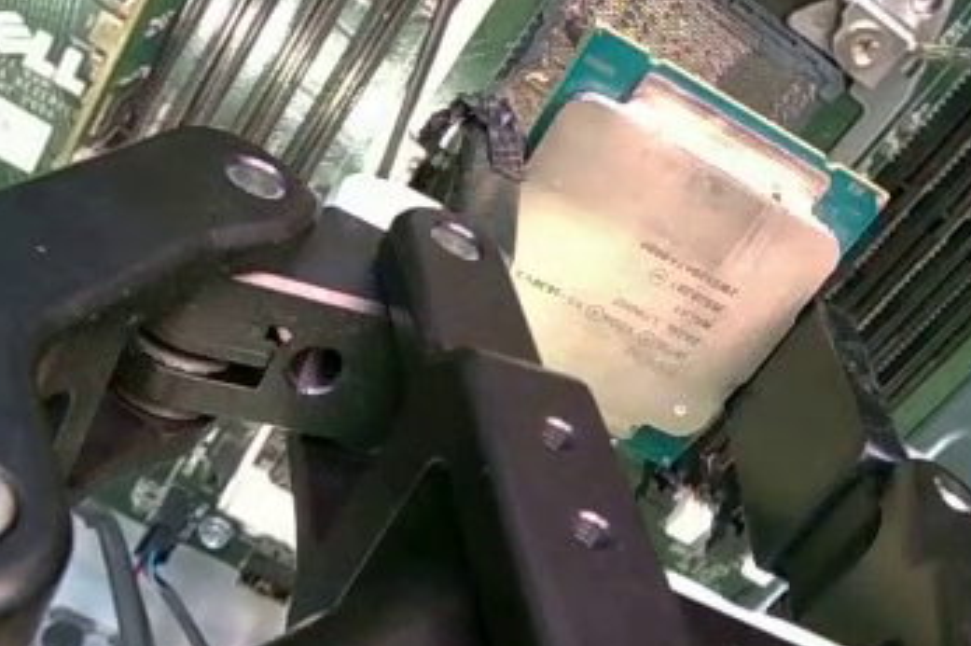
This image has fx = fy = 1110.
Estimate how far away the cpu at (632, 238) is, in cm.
15.6
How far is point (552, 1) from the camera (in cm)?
19.1
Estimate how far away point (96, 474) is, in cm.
9.8
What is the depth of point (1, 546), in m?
0.061
